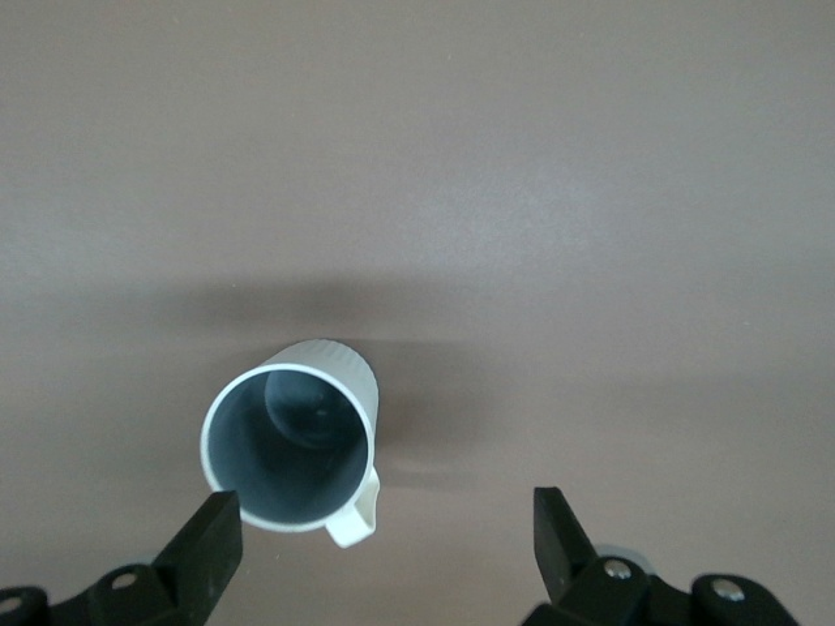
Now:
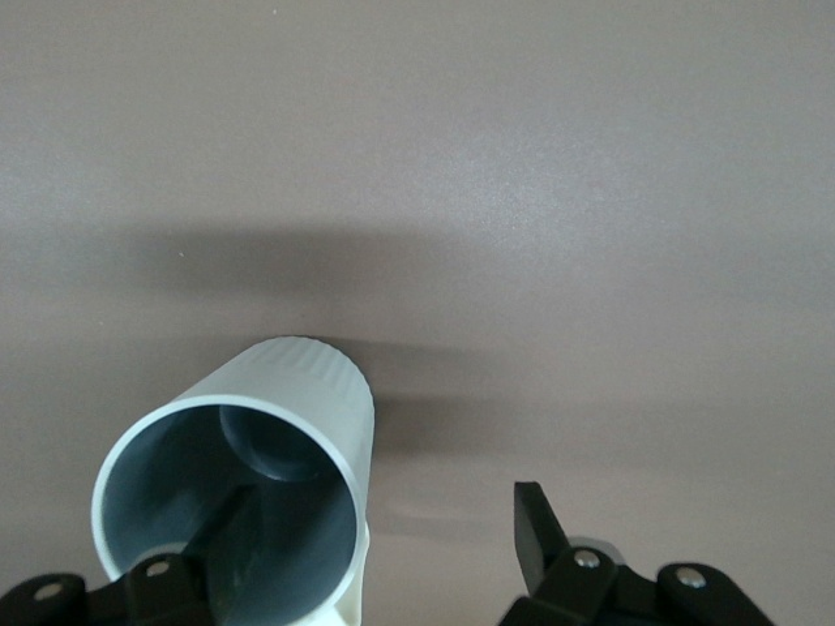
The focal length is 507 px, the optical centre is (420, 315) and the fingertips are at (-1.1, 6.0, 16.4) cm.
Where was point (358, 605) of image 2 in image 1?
[373, 513]
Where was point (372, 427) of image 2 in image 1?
[377, 403]
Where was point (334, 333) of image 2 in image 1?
[347, 336]
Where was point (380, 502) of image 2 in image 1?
[385, 460]
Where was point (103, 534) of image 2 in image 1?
[208, 457]
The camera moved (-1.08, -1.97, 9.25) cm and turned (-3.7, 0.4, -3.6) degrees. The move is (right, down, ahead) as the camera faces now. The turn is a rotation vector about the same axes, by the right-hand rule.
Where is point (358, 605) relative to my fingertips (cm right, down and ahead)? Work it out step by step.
Match in image 1: (373, 513)
Lens distortion: small
With the camera's turn undone = (373, 513) rotated by (3.7, -0.4, 3.6) degrees = (359, 473)
Shift in y = 473 − 605 = -132 px
Pixels from centre = 473 − 315 = 158 px
Depth = (focal length × move down − pixels from centre × move ahead) ÷ shift = (507 × (-1.97) − 158 × 9.25) ÷ (-132) = (-998.79 − 1461.5) ÷ (-132) = -2460.29 ÷ (-132) = 18.6 cm
Right of the camera ≈ -2.3 cm
Down from the camera ≈ 10.8 cm
Offset = (right, down, depth) − fingertips = (-2.3, 10.8, 18.6) − (-1.1, 6.0, 16.4) = (-1.2, 4.8, 2.2) cm
Between the fingers? no
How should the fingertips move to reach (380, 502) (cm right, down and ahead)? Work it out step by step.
Match in image 1: (385, 460)
Lens distortion: small
With the camera's turn undone = (385, 460) rotated by (3.7, -0.4, 3.6) degrees = (374, 423)
Shift in y = 423 − 502 = -79 px
Pixels from centre = 423 − 315 = 108 px
Depth = (focal length × move down − pixels from centre × move ahead) ÷ shift = (507 × (-1.97) − 108 × 9.25) ÷ (-79) = (-998.79 − 999) ÷ (-79) = -1997.79 ÷ (-79) = 25.3 cm
Right of the camera = (x − centre x) × depth ÷ focal length = (380 − 420) × 25.3 ÷ 507 = -2.0 cm
Down from the camera = (y − centre y) × depth ÷ focal length = (502 − 315) × 25.3 ÷ 507 = 9.3 cm
Offset = (right, down, depth) − fingertips = (-2.0, 9.3, 25.3) − (-1.1, 6.0, 16.4) = (-0.9, 3.3, 8.9) cm
Between the fingers? no
